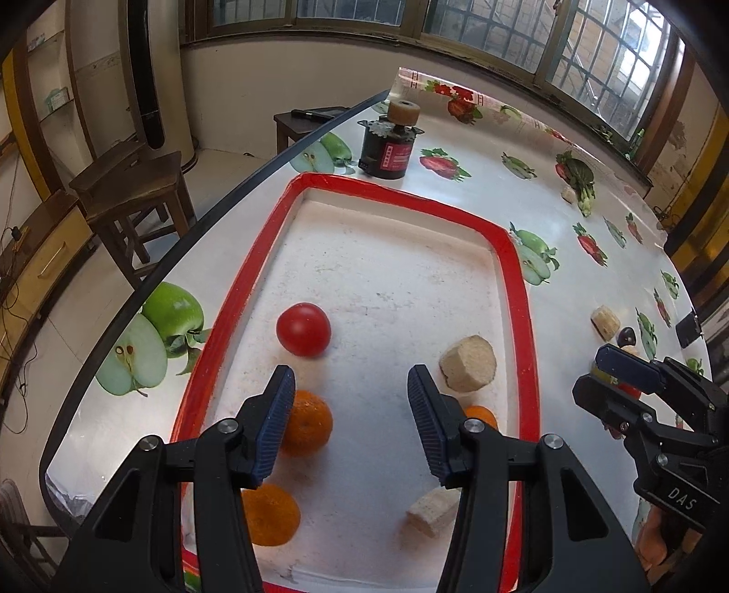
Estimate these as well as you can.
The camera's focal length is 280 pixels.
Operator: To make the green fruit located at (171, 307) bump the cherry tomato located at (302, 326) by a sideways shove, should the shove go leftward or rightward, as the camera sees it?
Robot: Rightward
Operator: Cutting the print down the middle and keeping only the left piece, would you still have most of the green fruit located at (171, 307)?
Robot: Yes
